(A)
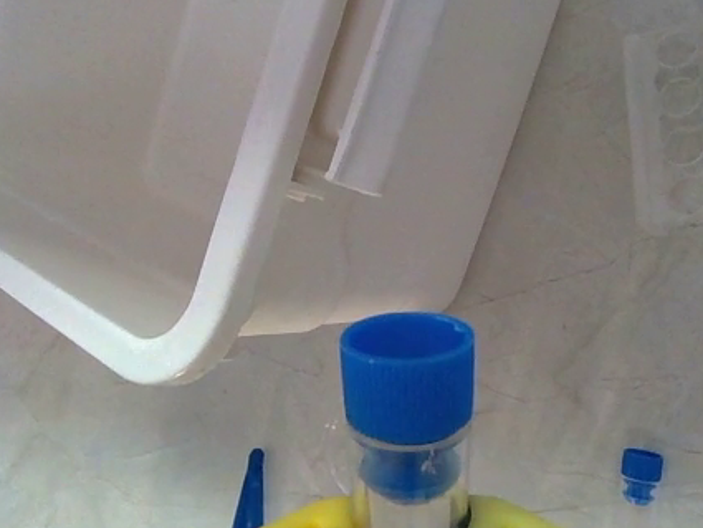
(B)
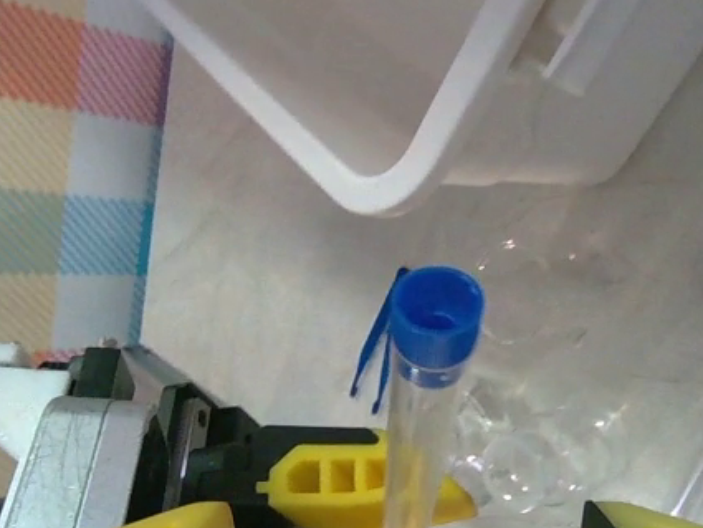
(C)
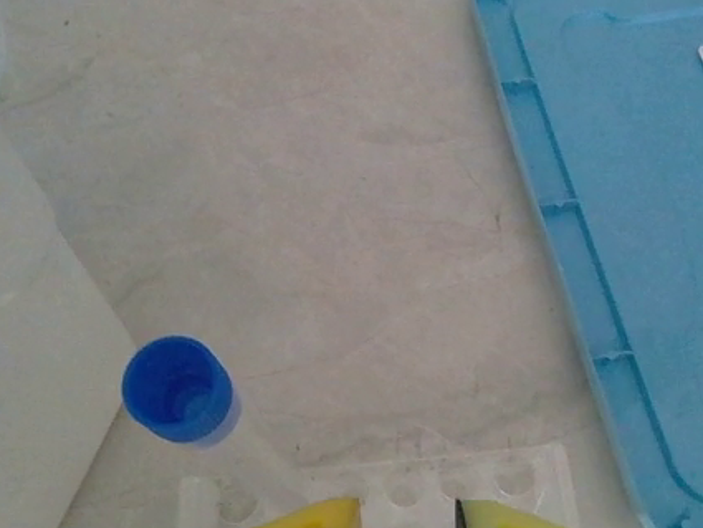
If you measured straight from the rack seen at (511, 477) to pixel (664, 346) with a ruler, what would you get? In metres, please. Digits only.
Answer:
0.085
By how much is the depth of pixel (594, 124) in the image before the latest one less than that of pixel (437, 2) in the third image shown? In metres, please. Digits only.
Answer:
0.095
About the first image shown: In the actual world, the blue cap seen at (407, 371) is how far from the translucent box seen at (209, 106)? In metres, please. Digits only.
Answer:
0.407
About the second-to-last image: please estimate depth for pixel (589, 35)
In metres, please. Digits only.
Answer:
0.173
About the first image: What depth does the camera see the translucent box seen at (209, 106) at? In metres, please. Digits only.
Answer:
0.447
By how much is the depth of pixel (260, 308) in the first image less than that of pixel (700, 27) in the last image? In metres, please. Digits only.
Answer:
0.146
